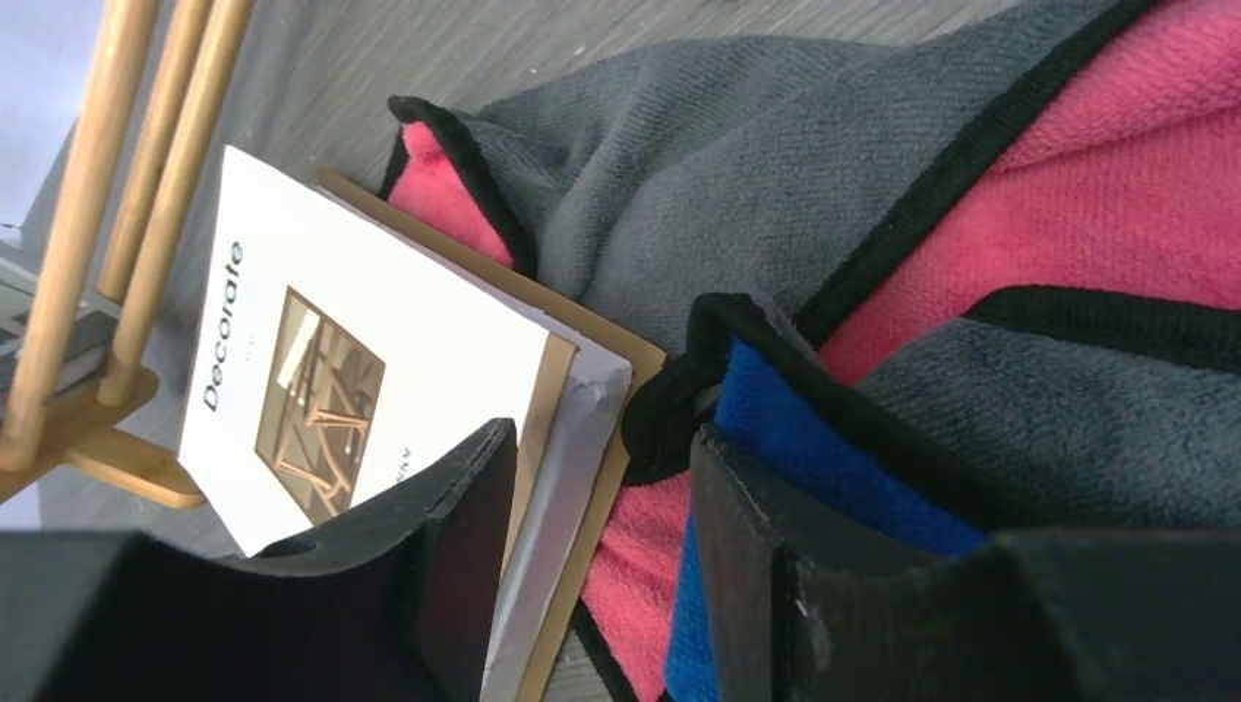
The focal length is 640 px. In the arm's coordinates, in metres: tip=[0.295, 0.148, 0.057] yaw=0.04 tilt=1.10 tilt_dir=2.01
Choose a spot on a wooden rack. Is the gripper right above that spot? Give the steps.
Wooden rack: pixel (57, 430)
Spot straight below the gripper: (657, 433)
Error right in the image ~ -0.344 m
Error up in the image ~ -0.004 m
Image right, in the arm's axes = (cos(yaw), sin(yaw)) = (cos(0.04), sin(0.04)) = (0.999, 0.040)
Image up, in the arm's axes = (-sin(yaw), cos(yaw)) = (-0.040, 0.999)
Move = error right * image right + error up * image up = -0.344 * (0.999, 0.040) + (-0.004) * (-0.040, 0.999) = (-0.343, -0.018) m
Target = tip + move = (0.295, 0.148) + (-0.343, -0.018) = (-0.048, 0.130) m
Distance to move = sqrt((-0.343)**2 + (-0.018)**2) = 0.343 m
Lined up (within 0.02 m)? 0.343 >= 0.02, so no
